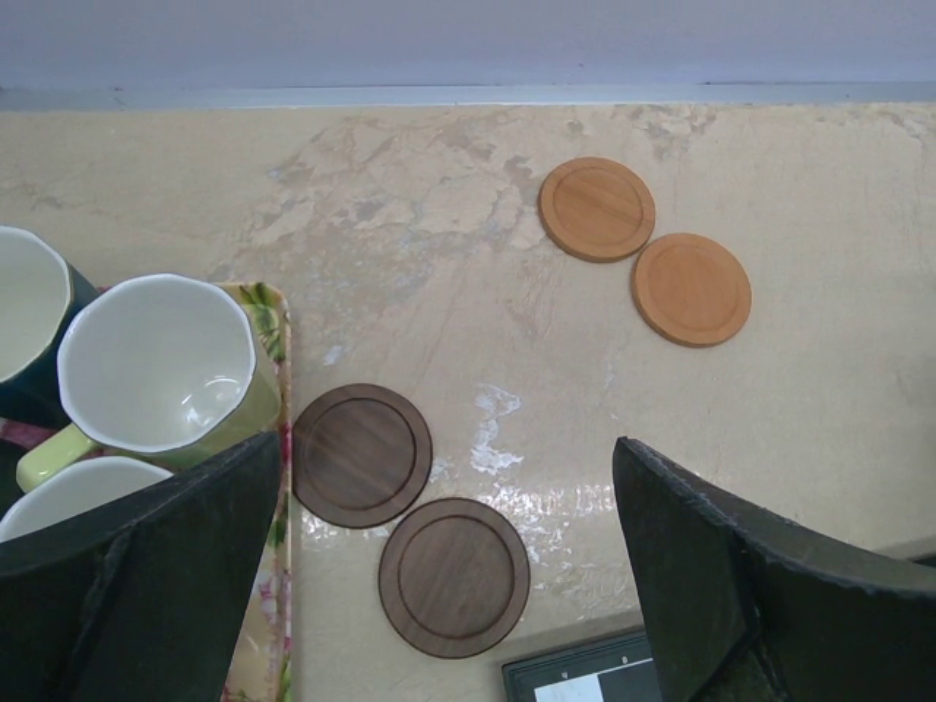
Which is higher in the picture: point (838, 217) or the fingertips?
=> Point (838, 217).
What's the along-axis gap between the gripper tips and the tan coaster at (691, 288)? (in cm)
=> 23.2 centimeters.
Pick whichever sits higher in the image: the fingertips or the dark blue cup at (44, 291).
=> The dark blue cup at (44, 291).
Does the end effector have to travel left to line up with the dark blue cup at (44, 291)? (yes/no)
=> Yes.
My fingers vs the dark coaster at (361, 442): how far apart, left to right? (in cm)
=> 6.3 centimeters left.
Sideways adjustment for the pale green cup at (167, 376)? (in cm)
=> 16.7 centimeters left.
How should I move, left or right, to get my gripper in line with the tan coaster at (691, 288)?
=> Right.
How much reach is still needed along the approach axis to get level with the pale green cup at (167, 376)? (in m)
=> 0.126 meters.
